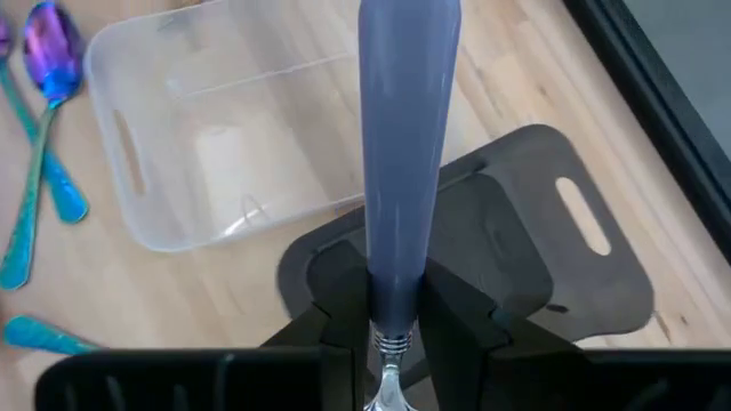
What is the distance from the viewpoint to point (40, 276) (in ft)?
0.852

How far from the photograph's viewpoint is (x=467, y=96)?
12.41 inches

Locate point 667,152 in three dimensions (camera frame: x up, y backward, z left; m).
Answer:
(0.049, -0.324, -0.270)

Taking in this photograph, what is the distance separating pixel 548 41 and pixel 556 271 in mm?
205

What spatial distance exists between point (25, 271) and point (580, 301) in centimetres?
39.6

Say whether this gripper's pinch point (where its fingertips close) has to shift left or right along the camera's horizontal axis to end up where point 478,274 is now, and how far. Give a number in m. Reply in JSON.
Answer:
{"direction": "right", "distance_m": 0.080}

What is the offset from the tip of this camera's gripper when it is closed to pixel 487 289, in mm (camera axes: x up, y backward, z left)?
(-45, -179, -86)

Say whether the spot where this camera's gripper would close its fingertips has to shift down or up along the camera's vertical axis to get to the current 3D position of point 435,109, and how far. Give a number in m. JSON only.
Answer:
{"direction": "up", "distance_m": 0.036}

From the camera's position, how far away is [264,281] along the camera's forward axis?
10.82 inches

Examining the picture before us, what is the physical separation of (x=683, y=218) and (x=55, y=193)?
50.9 cm

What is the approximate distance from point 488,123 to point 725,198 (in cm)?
21.3

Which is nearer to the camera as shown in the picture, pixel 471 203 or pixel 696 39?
pixel 471 203

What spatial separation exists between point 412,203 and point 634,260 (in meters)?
0.216

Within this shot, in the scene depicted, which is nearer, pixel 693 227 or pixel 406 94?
pixel 406 94

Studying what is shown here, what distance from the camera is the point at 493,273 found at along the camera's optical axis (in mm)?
290

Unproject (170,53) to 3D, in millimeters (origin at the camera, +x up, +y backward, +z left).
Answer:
(124, -295, 154)

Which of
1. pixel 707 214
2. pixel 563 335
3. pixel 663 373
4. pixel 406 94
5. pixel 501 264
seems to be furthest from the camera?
pixel 707 214

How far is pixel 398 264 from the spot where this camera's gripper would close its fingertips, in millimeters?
22

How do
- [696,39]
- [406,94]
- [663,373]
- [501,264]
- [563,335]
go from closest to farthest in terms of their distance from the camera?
[663,373] → [406,94] → [563,335] → [501,264] → [696,39]

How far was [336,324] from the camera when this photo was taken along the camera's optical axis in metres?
0.066

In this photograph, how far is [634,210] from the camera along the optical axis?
316 millimetres

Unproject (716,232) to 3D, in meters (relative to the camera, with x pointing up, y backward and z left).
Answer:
(-0.021, -0.317, -0.306)

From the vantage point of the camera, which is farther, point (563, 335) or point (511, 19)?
point (511, 19)

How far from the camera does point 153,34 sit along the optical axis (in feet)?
0.969

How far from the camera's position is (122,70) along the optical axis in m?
0.288

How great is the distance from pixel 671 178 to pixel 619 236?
0.156 m

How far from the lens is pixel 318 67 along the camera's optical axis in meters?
0.306
